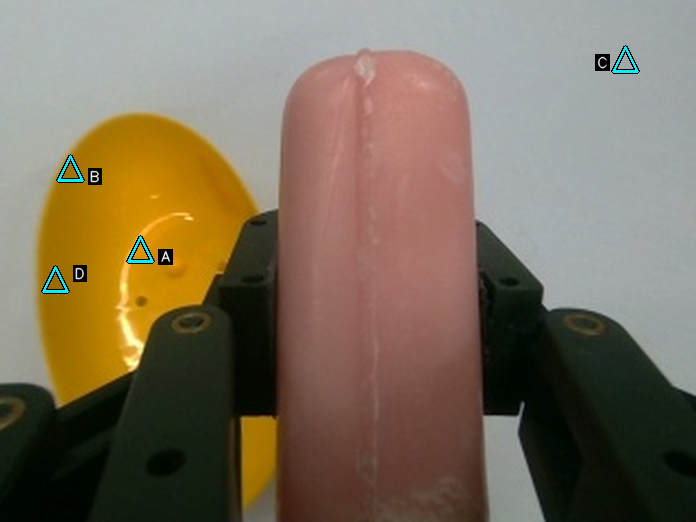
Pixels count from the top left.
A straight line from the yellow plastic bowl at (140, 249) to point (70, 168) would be 3.5 centimeters long.
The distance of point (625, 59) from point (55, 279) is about 28.3 centimeters.
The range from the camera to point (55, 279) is 14.9 centimeters.
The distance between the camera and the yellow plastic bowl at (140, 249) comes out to 16.7 centimeters.
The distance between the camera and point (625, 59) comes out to 25.0 centimeters.
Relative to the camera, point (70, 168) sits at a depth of 15.2 centimeters.
